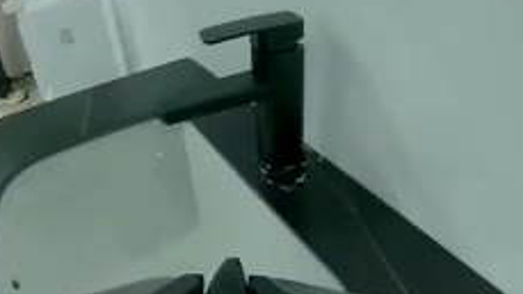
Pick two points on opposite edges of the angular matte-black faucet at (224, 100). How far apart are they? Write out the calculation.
True size ~ 12.9 cm
Edges: (176, 102), (302, 99)
Size in the image = sqrt((302 - 176)**2 + (102 - 99)**2) = 126 px
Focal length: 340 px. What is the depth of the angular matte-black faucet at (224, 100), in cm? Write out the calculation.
Distance = focal length * true size / size in the image = 340 * 12.9 / 126 = 34.8 cm
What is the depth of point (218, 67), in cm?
61.6
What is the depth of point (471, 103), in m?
0.232
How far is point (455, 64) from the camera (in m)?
0.234
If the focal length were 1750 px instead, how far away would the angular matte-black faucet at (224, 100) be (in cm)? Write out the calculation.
Distance = focal length * true size / size in the image = 1750 * 12.9 / 126 = 179.2 cm
